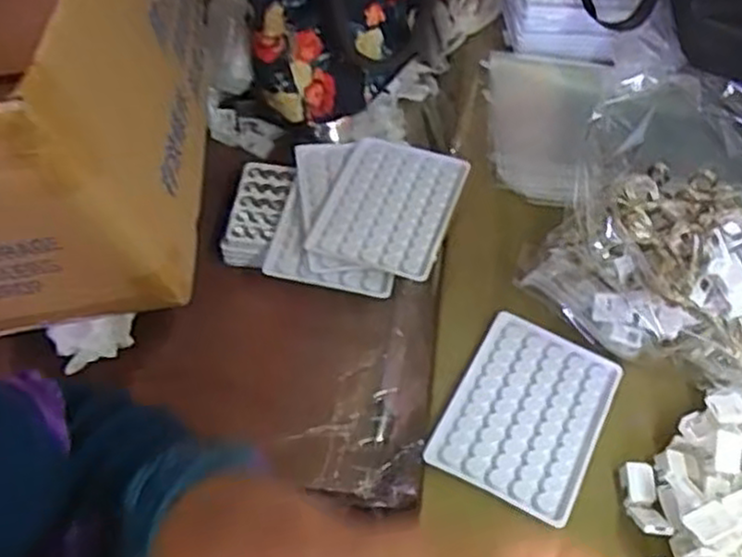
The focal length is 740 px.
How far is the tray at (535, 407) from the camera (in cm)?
48.5
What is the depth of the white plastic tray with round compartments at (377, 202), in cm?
57.4
